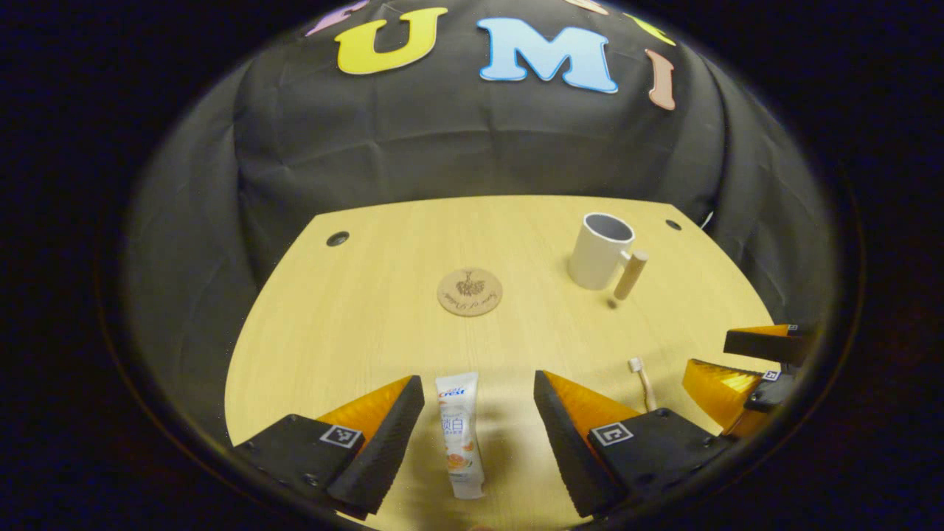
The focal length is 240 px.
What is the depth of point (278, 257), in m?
0.874
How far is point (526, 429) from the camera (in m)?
0.201
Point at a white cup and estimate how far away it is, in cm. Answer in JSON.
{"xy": [605, 238], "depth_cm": 30.3}
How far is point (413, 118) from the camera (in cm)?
54.2
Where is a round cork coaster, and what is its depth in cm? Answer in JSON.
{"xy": [470, 286], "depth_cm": 38.7}
